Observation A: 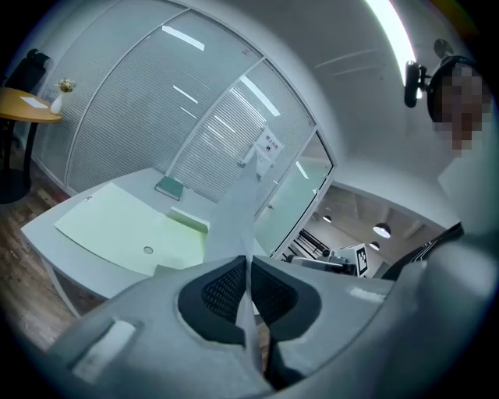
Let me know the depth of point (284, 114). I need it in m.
1.168 meters.

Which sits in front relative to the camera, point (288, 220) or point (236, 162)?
Point (236, 162).

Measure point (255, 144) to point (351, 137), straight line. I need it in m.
2.276 meters.

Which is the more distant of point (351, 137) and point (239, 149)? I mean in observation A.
Point (351, 137).

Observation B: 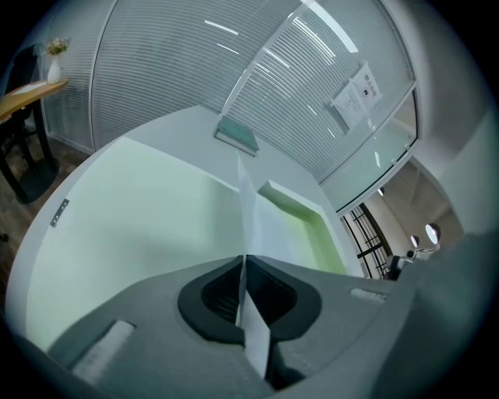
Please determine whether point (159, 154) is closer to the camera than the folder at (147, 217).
No.

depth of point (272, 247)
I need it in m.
0.204 meters.

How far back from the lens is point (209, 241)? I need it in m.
0.151 meters.

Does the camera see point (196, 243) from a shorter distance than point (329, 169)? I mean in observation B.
Yes.

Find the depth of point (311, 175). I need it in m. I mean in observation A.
1.909 meters.

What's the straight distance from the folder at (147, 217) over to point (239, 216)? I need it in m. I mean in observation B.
0.143 meters.

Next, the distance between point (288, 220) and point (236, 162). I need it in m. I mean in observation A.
1.382 meters.

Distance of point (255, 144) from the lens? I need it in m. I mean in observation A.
1.163 meters.

